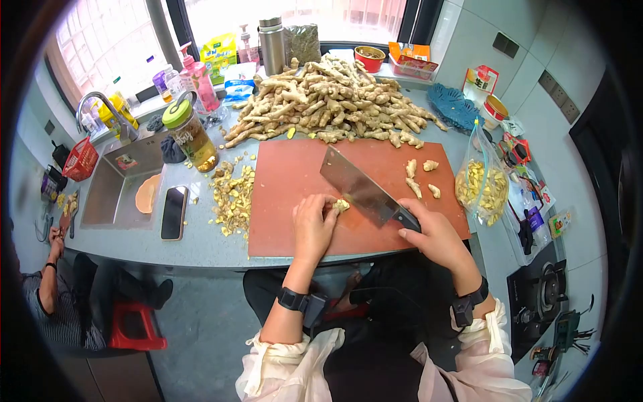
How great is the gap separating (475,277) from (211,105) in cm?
83.9

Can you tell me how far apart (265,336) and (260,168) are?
1.245 ft

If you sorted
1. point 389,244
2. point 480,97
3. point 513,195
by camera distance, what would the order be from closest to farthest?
point 389,244, point 513,195, point 480,97

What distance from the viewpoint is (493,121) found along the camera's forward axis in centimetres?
58.0

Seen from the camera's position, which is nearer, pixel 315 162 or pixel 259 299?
pixel 315 162

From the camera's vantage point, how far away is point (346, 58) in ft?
2.041

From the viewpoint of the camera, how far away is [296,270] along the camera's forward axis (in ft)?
1.156

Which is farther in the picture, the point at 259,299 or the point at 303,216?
the point at 259,299

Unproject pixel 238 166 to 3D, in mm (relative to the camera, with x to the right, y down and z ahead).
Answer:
(-220, -79, 502)

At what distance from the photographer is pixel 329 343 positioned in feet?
1.088

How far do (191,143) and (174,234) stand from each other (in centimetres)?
22.6

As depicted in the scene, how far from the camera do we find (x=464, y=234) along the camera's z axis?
1.384 feet

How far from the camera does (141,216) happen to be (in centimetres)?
63.3

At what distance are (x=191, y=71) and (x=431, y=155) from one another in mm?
766

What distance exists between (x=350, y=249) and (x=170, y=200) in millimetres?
478

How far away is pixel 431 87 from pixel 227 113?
2.530 ft

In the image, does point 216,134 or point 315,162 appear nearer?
point 315,162

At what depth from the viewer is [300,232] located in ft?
1.214

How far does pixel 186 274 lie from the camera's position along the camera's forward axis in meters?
1.054

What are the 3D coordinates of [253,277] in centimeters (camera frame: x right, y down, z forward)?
(-22.4, 26.1, 59.8)

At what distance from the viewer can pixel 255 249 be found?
0.407 metres

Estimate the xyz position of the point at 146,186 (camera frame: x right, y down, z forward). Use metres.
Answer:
(-0.762, -0.044, 0.642)

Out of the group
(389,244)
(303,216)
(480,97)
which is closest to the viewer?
(303,216)
